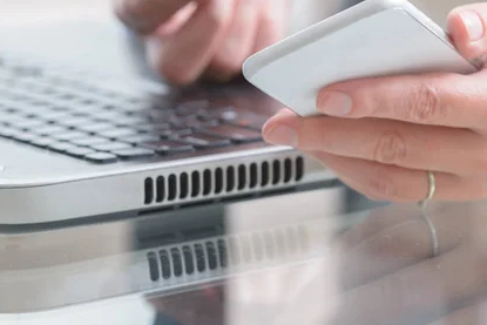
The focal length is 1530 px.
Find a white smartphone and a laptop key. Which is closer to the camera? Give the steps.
White smartphone: at (353, 53), depth ~ 52.8 cm
Laptop key: at (168, 147), depth ~ 59.4 cm
Comparison: 52.8 < 59.4
Answer: white smartphone
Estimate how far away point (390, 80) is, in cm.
55.1
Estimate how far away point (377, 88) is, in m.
0.549
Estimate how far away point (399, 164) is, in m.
0.584
